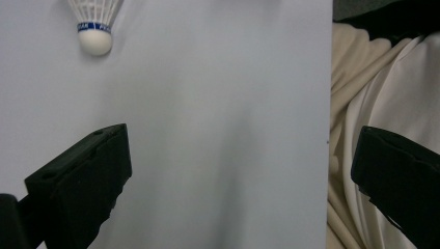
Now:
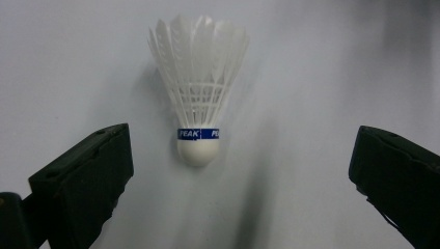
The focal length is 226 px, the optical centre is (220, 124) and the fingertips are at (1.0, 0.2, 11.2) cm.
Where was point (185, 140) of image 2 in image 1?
[81, 31]
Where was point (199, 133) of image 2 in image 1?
[90, 26]
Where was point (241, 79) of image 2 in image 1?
out of view
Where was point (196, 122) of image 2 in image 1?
[87, 18]
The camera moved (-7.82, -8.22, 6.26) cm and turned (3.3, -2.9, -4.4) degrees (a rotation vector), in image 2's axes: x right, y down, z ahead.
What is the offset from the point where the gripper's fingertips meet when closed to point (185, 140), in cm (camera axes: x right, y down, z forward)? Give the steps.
In image 1: (81, 31)
Lens distortion: small
Corrected for the turn = (81, 31) rotated by (-3.3, 2.9, 4.4) degrees = (106, 39)
Parallax in y = 39 − 140 = -101 px
Pixels from centre = 39 − 124 = -85 px
Depth = (focal length × move down − pixels from centre × move ahead) ÷ parallax = (226 × (-8.22) − (-85) × 6.26) ÷ (-101) = (-1857.72 − (-532.1)) ÷ (-101) = -1325.62 ÷ (-101) = 13.1 cm
Right of the camera = (x − centre x) × depth ÷ focal length = (185 − 220) × 13.1 ÷ 226 = -2.0 cm
Down from the camera = (y − centre y) × depth ÷ focal length = (140 − 124) × 13.1 ÷ 226 = 0.9 cm
Offset = (right, down, depth) − fingertips = (-2.0, 0.9, 13.1) − (1.0, 0.2, 11.2) = (-3.0, 0.7, 1.9) cm
Would closing now pinch that exact spot? no
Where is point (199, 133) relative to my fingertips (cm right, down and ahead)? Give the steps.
In image 1: (90, 26)
Lens distortion: small
Corrected for the turn = (90, 26) rotated by (-3.3, 2.9, 4.4) degrees = (115, 35)
Parallax in y = 35 − 133 = -98 px
Pixels from centre = 35 − 124 = -89 px
Depth = (focal length × move down − pixels from centre × move ahead) ÷ parallax = (226 × (-8.22) − (-89) × 6.26) ÷ (-98) = (-1857.72 − (-557.14)) ÷ (-98) = -1300.58 ÷ (-98) = 13.3 cm
Right of the camera = (x − centre x) × depth ÷ focal length = (199 − 220) × 13.3 ÷ 226 = -1.2 cm
Down from the camera = (y − centre y) × depth ÷ focal length = (133 − 124) × 13.3 ÷ 226 = 0.5 cm
Offset = (right, down, depth) − fingertips = (-1.2, 0.5, 13.3) − (1.0, 0.2, 11.2) = (-2.2, 0.3, 2.1) cm
Would closing now pinch that exact spot? no
